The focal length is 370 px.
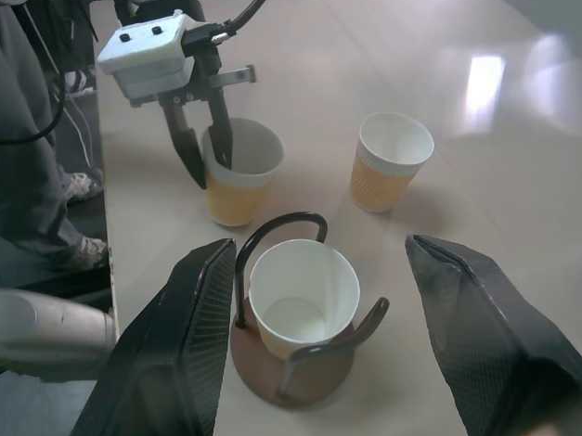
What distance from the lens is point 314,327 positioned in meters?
0.309

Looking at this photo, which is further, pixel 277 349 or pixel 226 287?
pixel 277 349

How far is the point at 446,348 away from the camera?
3.19 inches

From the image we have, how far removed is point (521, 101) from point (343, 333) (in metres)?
0.473

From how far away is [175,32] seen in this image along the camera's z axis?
0.638 feet

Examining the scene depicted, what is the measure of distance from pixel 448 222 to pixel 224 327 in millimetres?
359

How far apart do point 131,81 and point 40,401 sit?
105.3cm

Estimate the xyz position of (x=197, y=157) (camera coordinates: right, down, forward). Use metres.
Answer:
(-0.079, -0.051, 0.305)

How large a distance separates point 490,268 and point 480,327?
14 mm

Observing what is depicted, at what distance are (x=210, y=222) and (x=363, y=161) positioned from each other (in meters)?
0.163

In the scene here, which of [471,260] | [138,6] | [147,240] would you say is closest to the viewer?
[471,260]

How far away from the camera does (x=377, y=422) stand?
0.893ft

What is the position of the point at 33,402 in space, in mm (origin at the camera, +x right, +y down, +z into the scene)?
(-653, 469, 914)

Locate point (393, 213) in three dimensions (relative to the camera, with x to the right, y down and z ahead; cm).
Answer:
(11.0, -0.4, 39.2)

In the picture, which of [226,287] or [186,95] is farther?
[186,95]

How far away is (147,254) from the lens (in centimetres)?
34.5

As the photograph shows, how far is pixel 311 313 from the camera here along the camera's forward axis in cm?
31.6

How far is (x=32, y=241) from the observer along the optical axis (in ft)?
2.914

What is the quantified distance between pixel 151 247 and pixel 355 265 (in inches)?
7.71

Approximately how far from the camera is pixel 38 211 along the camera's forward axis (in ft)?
2.754

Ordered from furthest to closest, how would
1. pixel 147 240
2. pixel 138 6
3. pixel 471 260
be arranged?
pixel 147 240
pixel 138 6
pixel 471 260

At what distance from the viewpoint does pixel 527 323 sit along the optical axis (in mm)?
63
